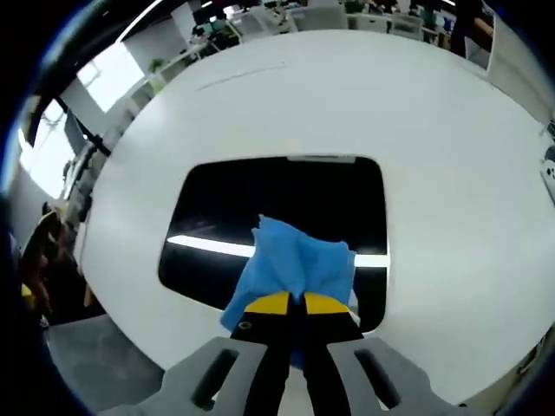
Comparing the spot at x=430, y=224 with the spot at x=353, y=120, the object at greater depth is the spot at x=353, y=120.
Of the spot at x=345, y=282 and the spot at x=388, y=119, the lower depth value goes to the spot at x=345, y=282.
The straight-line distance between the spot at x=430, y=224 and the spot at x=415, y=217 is 0.7 inches.
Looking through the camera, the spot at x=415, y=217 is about 5.3 inches away.
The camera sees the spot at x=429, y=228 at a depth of 5.0 inches.
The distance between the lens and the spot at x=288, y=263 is 4.6 inches.
